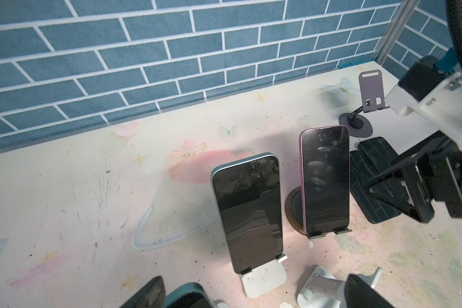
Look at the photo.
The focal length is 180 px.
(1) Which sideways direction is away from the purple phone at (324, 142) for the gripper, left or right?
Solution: left
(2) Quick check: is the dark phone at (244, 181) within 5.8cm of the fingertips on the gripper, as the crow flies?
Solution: no
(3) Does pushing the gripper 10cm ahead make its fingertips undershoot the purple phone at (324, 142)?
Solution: yes
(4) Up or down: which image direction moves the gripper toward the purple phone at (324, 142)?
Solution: up
